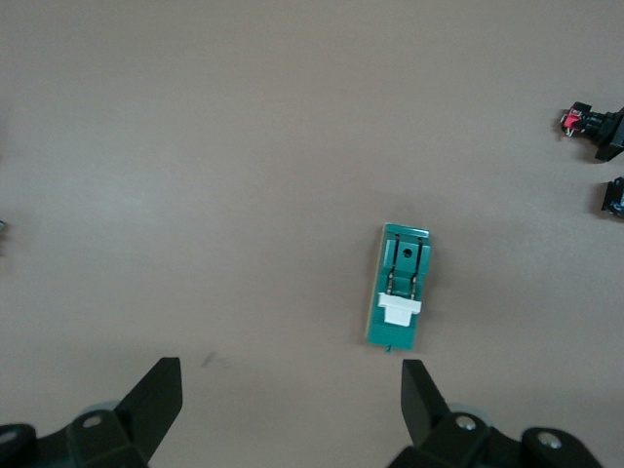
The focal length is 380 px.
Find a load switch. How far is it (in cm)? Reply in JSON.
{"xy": [399, 286], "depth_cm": 35.8}
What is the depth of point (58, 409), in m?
0.399
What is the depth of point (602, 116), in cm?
37.7
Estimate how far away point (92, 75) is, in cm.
44.3
